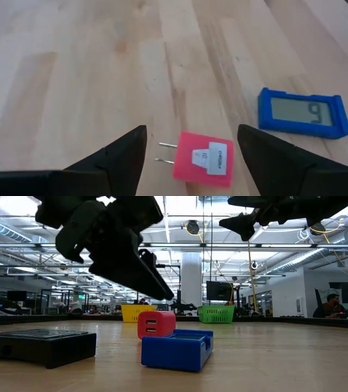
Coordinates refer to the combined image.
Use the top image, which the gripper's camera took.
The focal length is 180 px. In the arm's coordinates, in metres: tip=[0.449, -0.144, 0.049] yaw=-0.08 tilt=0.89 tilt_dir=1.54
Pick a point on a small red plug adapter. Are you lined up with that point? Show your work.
Small red plug adapter: at (204, 159)
Going straight down, the gripper lands at: (191, 140)
Gap right in the picture ≈ 0.007 m
Gap up in the picture ≈ -0.014 m
Picture right, in the arm's axes = (cos(yaw), sin(yaw)) = (cos(-0.08), sin(-0.08)) = (0.997, -0.080)
Picture up, in the arm's axes = (-sin(yaw), cos(yaw)) = (0.080, 0.997)
Move = gap right × picture right + gap up × picture up = 0.007 × (0.997, -0.080) + (-0.014) × (0.080, 0.997) = (0.006, -0.015) m
Goal = tip + move = (0.449, -0.144) + (0.006, -0.015) = (0.455, -0.159) m
Length of the move = √(0.006² + (-0.015)²) = 0.016 m
Lined up (within 0.02 m)? 0.016 < 0.02, so yes
